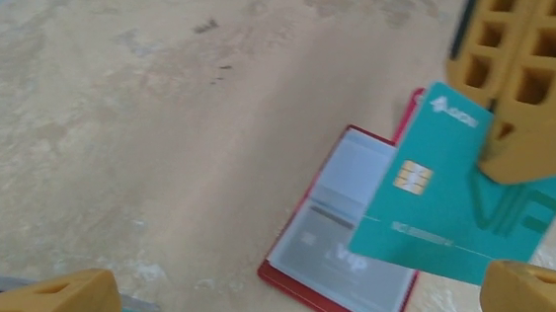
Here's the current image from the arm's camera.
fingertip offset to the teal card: right by 4.6 cm / up by 0.1 cm / forward by 2.9 cm
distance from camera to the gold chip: 11.1 cm
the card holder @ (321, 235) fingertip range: 20.6 cm
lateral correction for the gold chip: right
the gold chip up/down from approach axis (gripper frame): up by 1.3 cm
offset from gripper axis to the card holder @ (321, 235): right by 2.0 cm / down by 12.3 cm
